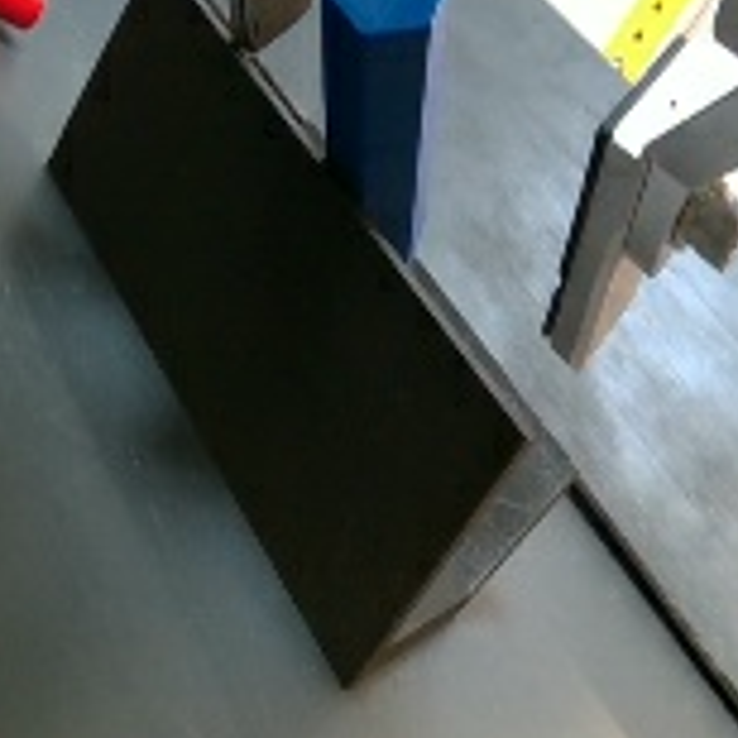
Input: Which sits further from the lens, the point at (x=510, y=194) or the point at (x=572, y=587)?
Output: The point at (x=510, y=194).
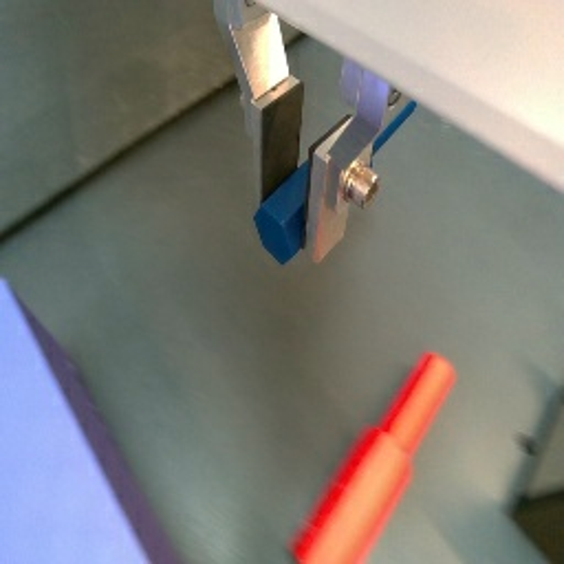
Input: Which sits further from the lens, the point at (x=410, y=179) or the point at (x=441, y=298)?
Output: The point at (x=410, y=179).
